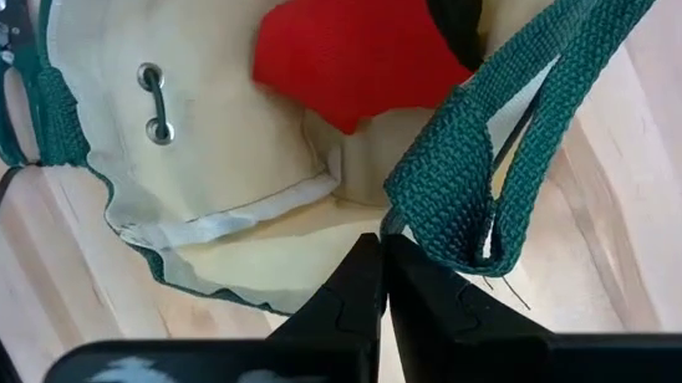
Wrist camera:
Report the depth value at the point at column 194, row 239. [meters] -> 0.145
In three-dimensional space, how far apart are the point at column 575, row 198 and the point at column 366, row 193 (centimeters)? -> 11.4
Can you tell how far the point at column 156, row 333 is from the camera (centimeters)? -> 32.3
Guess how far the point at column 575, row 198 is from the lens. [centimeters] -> 21.6
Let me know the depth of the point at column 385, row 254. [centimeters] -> 9.4
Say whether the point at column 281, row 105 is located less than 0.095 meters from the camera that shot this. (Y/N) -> N
